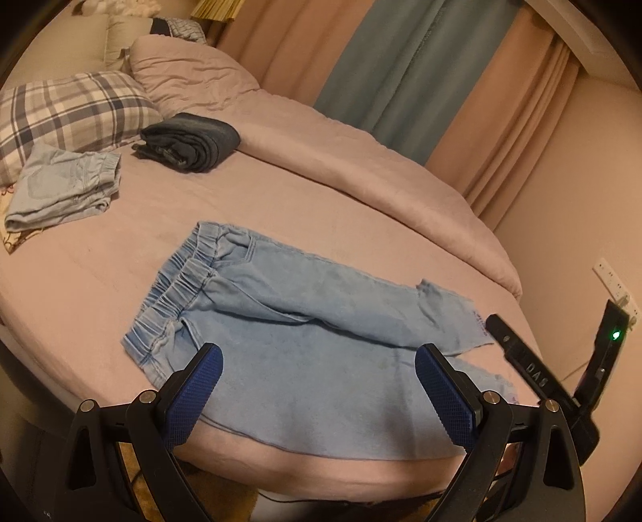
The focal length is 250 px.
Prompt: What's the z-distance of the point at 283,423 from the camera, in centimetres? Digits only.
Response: 21.4

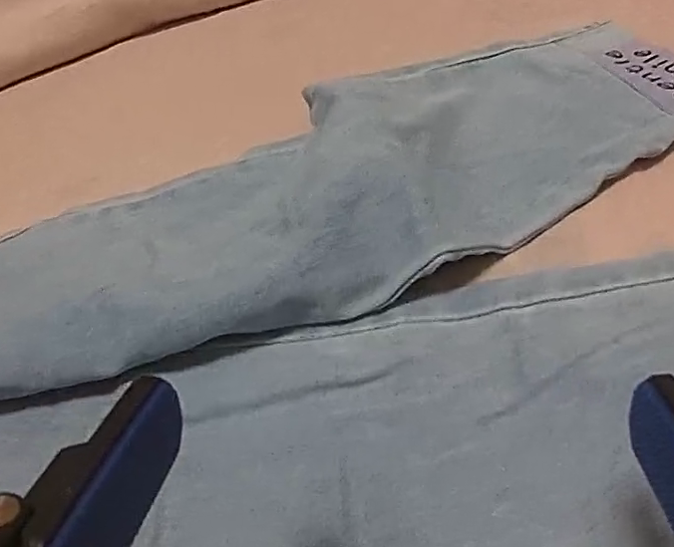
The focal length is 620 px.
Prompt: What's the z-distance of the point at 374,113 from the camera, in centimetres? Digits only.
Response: 29.6

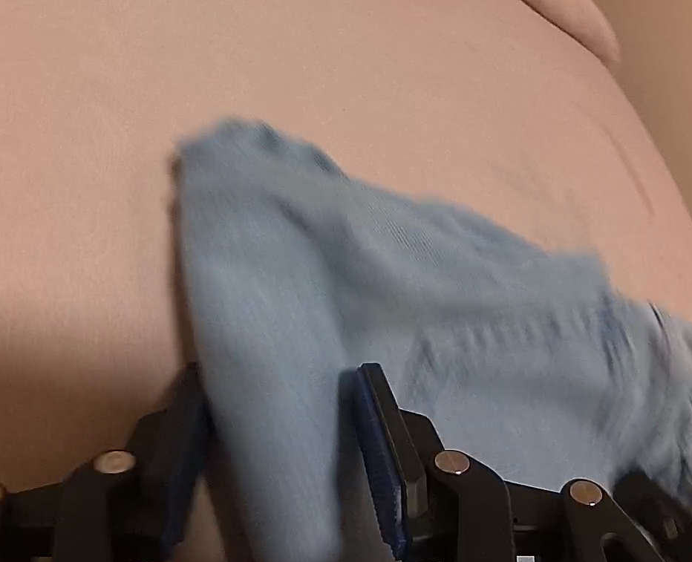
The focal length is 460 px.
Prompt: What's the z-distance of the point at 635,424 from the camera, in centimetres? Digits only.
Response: 17.2

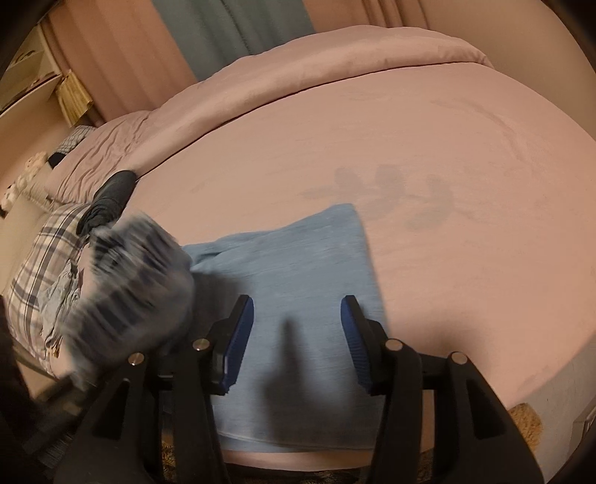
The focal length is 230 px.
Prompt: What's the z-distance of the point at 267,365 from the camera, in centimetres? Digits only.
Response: 14.7

